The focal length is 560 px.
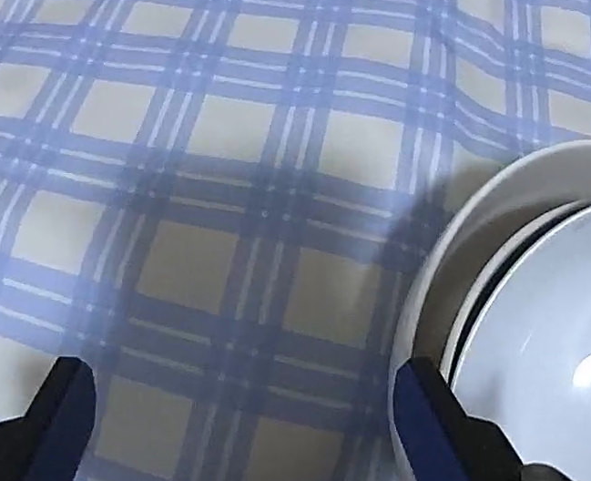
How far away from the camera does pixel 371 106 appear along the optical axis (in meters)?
0.22

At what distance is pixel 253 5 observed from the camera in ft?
0.80

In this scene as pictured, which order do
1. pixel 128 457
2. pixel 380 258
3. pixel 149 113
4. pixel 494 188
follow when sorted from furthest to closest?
pixel 149 113
pixel 380 258
pixel 128 457
pixel 494 188

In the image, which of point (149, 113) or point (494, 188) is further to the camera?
point (149, 113)

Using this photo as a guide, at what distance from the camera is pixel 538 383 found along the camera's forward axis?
15.1 centimetres

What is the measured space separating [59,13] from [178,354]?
176 millimetres

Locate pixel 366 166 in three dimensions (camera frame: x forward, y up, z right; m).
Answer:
(0.208, 0.028, 0.027)

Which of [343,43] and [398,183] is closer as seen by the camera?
[398,183]

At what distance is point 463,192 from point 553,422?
94mm

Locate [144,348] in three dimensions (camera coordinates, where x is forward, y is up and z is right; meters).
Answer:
(0.182, -0.037, -0.050)

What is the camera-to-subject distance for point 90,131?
0.21 m

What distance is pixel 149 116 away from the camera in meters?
0.22

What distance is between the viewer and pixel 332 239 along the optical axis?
197 mm

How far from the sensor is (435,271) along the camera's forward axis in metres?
0.14

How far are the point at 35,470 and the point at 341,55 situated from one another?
203mm

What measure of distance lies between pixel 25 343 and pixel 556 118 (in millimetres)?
239

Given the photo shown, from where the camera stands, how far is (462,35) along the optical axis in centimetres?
24.3

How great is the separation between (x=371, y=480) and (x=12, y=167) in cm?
17.9

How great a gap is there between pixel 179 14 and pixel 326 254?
13.5 centimetres

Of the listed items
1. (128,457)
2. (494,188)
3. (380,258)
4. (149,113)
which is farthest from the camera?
(149,113)

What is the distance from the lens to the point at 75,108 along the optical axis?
0.22m

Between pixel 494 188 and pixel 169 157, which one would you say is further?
pixel 169 157

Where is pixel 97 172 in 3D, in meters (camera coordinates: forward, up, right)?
(0.206, 0.026, -0.076)
